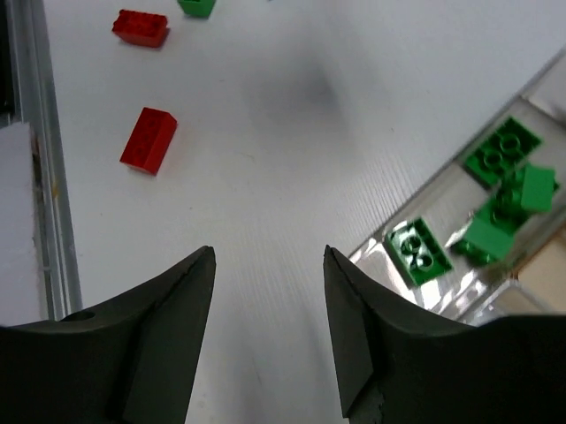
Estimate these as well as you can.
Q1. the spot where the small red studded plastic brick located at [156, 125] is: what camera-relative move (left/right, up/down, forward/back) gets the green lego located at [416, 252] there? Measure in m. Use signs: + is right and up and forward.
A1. [-0.234, +0.121, +0.080]

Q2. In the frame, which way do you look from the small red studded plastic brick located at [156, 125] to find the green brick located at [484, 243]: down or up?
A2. down

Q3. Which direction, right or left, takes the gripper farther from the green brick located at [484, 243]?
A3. left

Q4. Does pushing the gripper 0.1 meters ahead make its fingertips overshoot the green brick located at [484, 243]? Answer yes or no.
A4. yes

